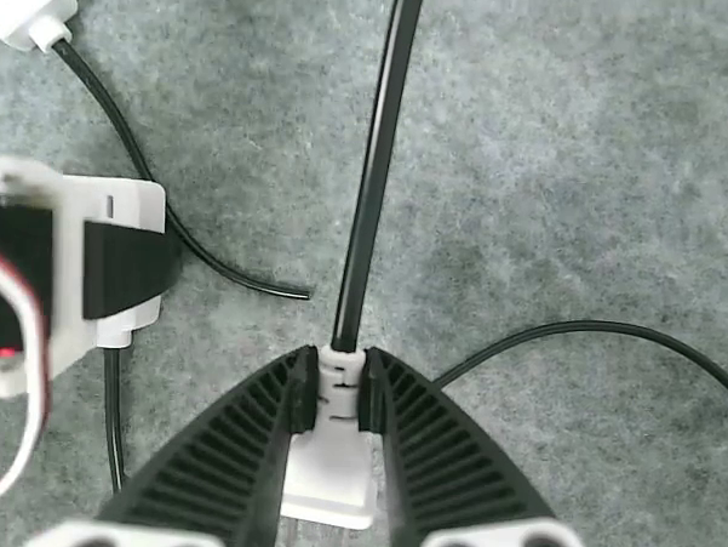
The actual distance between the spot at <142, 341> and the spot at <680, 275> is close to 0.190 m.
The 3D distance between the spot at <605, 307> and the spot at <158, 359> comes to 0.158 m.
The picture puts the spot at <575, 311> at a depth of 0.189 m.
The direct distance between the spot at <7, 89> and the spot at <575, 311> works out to 0.219 m.
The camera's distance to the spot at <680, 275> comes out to 0.187 m.
